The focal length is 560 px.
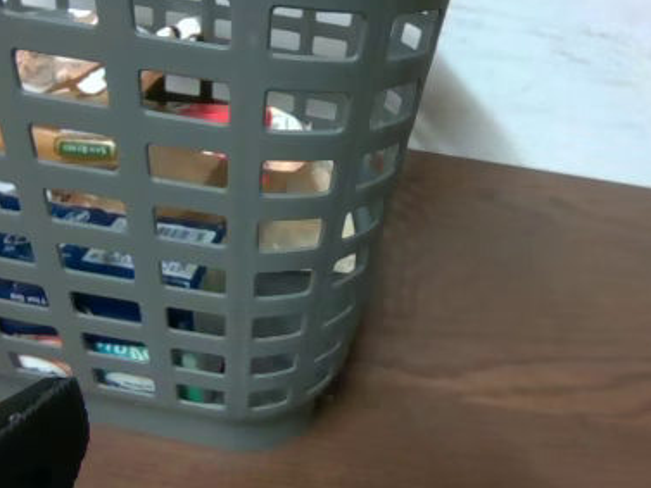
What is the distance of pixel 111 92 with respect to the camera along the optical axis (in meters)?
0.16

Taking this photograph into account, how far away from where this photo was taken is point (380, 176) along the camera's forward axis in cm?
20.0

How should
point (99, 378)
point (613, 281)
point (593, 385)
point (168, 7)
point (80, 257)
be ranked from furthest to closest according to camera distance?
point (613, 281) → point (168, 7) → point (593, 385) → point (99, 378) → point (80, 257)

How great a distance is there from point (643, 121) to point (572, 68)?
9.9 centimetres

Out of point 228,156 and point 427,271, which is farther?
point 427,271

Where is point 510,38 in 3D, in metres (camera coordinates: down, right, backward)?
(-0.204, 0.184, -0.533)

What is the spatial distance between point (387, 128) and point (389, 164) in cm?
2.4

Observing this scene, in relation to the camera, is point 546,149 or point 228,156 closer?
point 228,156

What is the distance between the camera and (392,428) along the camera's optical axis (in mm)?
302

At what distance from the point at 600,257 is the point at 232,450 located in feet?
1.13

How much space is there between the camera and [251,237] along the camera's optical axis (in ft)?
0.62

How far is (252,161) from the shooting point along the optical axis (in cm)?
17.1

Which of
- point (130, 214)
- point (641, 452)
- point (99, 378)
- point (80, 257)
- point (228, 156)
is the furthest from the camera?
point (641, 452)

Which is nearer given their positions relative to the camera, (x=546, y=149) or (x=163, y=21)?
(x=163, y=21)

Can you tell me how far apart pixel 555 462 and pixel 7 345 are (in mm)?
268

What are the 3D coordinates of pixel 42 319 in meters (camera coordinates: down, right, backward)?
(0.030, -0.112, -0.235)

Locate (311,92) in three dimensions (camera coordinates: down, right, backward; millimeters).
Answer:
(-43, -4, -157)

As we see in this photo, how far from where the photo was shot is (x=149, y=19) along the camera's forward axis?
0.39 m

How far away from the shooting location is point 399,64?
0.535 feet

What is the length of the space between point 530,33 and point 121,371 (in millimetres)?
478

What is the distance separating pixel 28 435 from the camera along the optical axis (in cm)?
8.4

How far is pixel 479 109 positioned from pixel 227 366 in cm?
44.4

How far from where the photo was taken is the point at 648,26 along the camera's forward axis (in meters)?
0.50
